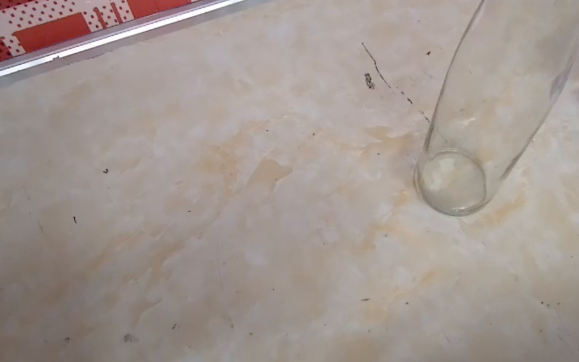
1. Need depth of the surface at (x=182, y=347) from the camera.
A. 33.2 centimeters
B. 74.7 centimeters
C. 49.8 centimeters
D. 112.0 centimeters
A
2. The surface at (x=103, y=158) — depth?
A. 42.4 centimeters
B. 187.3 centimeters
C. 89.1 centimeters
A
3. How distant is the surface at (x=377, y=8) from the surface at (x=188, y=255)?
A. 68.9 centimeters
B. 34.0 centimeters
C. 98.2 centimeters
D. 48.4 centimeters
B
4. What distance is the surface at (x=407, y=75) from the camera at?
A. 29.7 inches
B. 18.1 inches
B
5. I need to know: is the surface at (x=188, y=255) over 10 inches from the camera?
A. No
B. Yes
B
